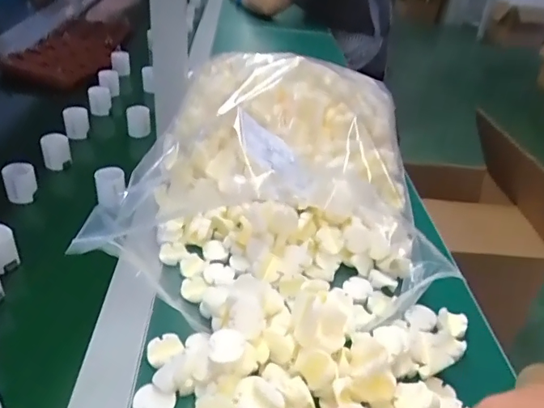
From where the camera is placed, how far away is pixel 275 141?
42.4cm

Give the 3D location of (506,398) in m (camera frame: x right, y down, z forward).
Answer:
(0.127, 0.105, 0.262)

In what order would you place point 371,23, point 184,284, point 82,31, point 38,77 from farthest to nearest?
point 371,23 → point 82,31 → point 38,77 → point 184,284

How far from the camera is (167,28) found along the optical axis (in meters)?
0.559

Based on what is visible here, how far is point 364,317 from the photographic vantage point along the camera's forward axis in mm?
420

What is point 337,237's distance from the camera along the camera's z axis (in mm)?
477

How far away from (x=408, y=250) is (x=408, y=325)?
0.282 feet

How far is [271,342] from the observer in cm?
36.5

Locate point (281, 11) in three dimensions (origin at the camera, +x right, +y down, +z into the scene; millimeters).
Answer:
(25, -520, 1320)

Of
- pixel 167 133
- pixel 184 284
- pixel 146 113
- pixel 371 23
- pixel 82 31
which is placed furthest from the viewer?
pixel 371 23

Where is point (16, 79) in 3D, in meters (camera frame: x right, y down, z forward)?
(-0.426, -0.207, 0.822)

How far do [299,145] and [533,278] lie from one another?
920 millimetres

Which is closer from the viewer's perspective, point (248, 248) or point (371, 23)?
point (248, 248)

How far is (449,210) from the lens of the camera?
122.0cm

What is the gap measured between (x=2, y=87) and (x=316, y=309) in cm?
75.2

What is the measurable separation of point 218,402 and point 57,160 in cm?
39.8

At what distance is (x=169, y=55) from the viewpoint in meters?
0.576

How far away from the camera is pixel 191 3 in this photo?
1.384 meters

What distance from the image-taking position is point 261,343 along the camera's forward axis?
14.30 inches

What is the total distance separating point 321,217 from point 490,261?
0.777m

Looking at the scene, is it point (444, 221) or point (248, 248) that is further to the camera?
point (444, 221)

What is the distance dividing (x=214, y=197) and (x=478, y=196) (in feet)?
4.088

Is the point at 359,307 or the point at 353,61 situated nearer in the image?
the point at 359,307
